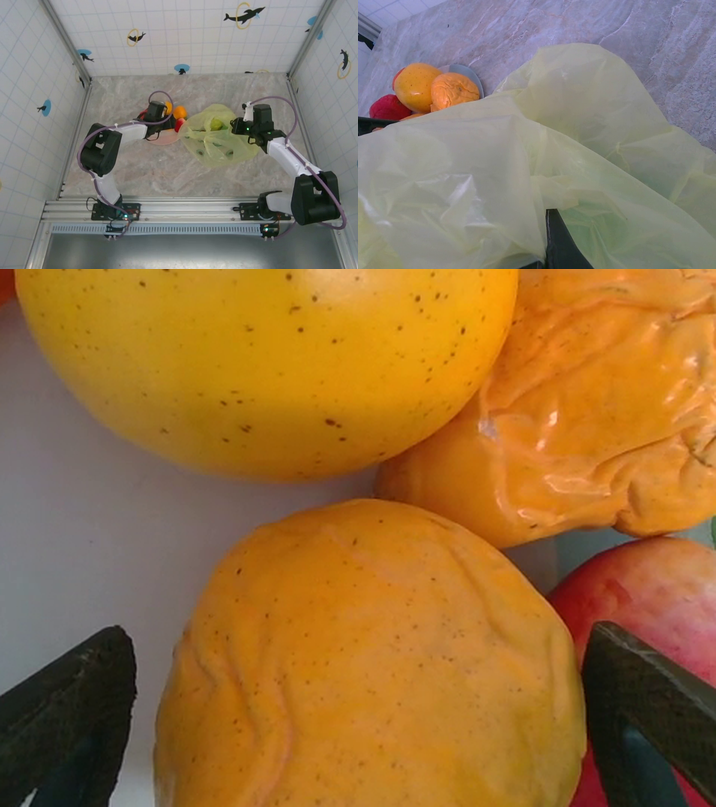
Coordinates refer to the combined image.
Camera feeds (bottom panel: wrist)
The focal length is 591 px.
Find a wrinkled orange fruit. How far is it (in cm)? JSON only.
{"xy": [368, 676], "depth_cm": 6.8}
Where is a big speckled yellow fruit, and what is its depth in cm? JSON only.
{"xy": [250, 271], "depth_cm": 6.2}
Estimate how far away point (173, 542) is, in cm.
12.1
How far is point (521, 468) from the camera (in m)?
0.10
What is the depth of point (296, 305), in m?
0.07
